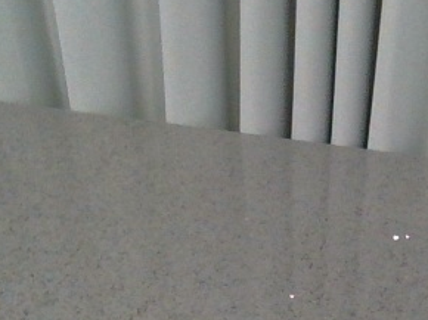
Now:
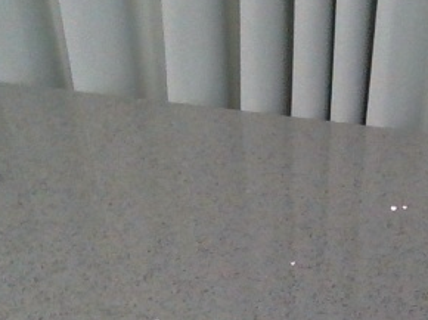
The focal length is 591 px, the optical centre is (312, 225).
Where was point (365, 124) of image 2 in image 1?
[366, 148]
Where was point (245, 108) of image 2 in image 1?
[244, 130]
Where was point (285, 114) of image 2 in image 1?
[285, 136]
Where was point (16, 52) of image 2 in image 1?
[13, 70]
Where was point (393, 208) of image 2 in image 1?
[395, 238]
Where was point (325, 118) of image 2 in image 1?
[326, 141]
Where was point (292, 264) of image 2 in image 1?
[292, 298]
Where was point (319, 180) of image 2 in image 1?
[320, 207]
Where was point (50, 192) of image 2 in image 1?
[44, 217]
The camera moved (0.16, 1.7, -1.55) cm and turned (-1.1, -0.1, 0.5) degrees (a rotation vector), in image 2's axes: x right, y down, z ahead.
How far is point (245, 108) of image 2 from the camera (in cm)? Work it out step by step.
Same point in image 1: (244, 130)
Lens distortion: small
With the camera's turn undone = (244, 130) rotated by (1.1, 0.1, -0.5) degrees = (244, 119)
Shift in y = 119 - 108 = 11 px
Pixels from centre = 119 - 225 = -106 px
Depth = (focal length × move down - pixels from centre × move ahead) / shift = (591 × 1.7 - (-106) × (-1.55)) / 11 = (1004.7 - 164.3) / 11 = 840.4 / 11 = 76.4 cm
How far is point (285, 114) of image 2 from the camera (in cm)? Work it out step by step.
Same point in image 1: (285, 136)
Lens distortion: small
With the camera's turn undone = (285, 136) rotated by (1.1, 0.1, -0.5) degrees = (285, 125)
Shift in y = 125 - 114 = 11 px
Pixels from centre = 125 - 225 = -100 px
Depth = (focal length × move down - pixels from centre × move ahead) / shift = (591 × 1.7 - (-100) × (-1.55)) / 11 = (1004.7 - 155) / 11 = 849.7 / 11 = 77.2 cm
